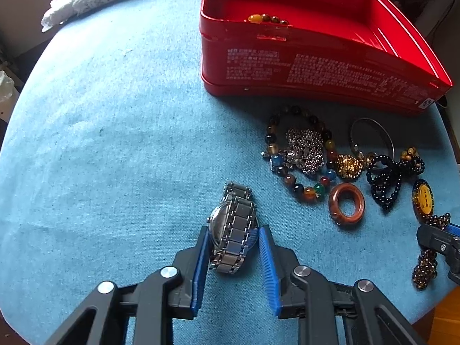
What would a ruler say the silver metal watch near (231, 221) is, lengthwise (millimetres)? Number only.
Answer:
54
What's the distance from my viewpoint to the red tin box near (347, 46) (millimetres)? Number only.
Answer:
103
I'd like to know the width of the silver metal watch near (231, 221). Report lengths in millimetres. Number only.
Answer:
25
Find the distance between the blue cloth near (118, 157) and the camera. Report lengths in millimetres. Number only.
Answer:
138
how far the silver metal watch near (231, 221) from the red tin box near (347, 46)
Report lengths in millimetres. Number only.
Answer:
132
